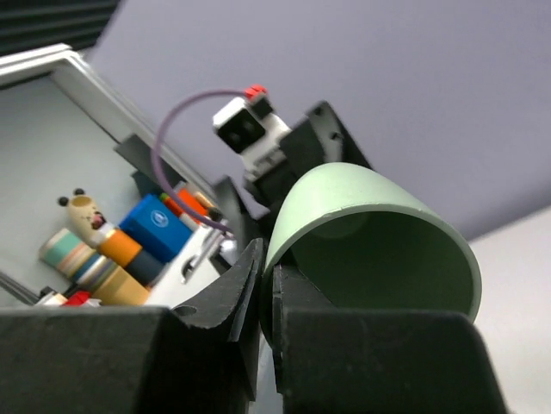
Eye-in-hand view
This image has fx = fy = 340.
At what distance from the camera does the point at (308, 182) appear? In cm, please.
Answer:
16.6 centimetres.
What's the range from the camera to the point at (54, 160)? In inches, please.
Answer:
The camera is 100.8 inches from the point at (54, 160).
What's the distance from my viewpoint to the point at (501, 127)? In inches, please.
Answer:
I'd say 25.0 inches.
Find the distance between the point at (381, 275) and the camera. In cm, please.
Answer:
The camera is 18.3 centimetres from the point at (381, 275).
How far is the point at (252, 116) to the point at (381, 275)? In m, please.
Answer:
My estimate is 0.212 metres.
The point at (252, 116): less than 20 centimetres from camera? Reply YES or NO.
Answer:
NO
